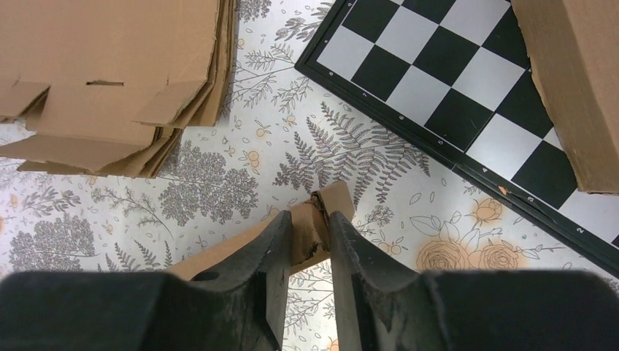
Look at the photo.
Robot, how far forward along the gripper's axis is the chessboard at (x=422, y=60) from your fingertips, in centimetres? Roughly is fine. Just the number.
15
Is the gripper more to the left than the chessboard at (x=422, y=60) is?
Yes.
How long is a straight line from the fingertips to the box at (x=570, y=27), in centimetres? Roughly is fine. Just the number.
18
